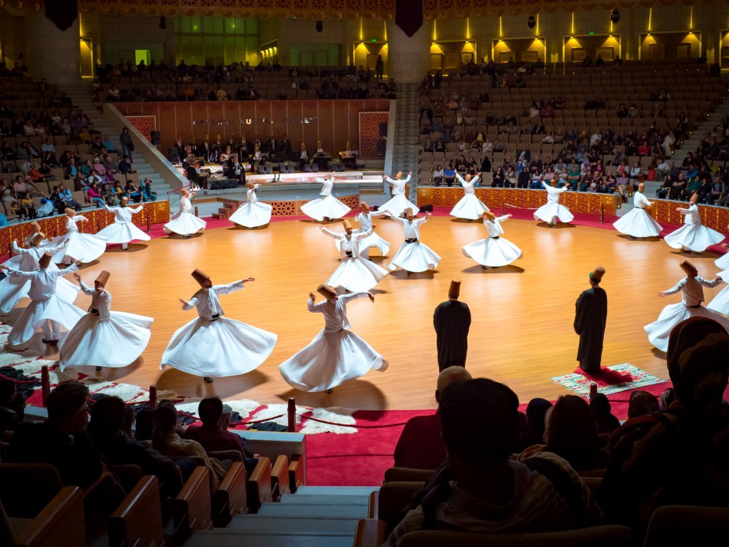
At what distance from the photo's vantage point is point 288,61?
38.8 m

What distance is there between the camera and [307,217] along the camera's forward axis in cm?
2364

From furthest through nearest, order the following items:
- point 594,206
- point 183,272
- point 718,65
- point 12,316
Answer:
point 718,65
point 594,206
point 183,272
point 12,316

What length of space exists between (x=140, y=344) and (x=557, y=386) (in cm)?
523

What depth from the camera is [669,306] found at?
35.3 ft

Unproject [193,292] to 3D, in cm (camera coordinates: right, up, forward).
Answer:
(-306, -34, 1465)

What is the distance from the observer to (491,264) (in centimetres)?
1566

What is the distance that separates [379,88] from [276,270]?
1891cm

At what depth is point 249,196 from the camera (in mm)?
21559

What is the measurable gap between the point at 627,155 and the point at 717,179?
4.79 m

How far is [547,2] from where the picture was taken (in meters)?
30.3

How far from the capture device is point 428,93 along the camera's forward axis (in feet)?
107

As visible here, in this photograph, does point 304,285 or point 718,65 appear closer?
point 304,285

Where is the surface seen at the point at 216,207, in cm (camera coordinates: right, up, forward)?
(-440, 196, 2432)

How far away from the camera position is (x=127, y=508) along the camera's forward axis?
354 cm

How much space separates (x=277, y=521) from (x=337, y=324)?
4.75 metres

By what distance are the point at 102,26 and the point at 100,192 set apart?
16.7 meters

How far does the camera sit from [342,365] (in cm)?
922

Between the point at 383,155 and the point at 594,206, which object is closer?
the point at 594,206

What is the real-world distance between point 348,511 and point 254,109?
1129 inches

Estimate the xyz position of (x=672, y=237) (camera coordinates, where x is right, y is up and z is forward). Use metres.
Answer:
(6.61, 0.77, 17.27)

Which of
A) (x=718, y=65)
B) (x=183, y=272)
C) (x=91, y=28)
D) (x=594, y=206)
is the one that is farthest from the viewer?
(x=91, y=28)

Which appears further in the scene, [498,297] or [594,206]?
[594,206]
